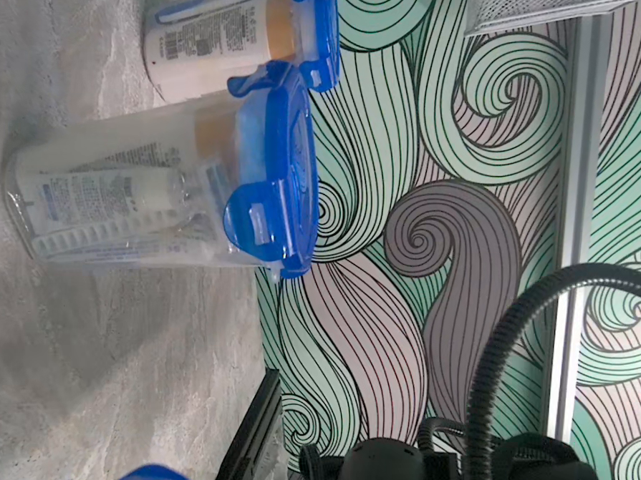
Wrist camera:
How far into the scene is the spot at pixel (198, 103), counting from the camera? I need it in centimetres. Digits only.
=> 22.3
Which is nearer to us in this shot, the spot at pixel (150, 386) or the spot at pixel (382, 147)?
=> spot at pixel (150, 386)
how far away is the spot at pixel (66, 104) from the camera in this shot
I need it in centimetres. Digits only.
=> 25.2
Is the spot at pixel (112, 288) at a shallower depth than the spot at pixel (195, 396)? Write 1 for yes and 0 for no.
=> 1
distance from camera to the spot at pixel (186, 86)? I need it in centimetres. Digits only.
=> 37.4
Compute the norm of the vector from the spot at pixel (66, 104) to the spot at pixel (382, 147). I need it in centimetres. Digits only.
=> 50.3
